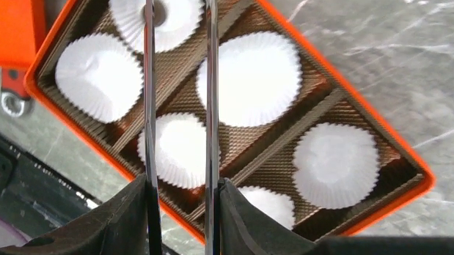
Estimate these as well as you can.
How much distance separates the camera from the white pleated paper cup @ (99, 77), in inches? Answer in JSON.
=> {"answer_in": 13.2}
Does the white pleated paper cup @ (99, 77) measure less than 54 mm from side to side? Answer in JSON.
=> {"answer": false}
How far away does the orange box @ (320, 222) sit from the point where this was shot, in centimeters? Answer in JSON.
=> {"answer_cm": 32.3}
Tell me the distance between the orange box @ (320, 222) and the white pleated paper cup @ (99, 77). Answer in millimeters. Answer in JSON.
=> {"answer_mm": 273}
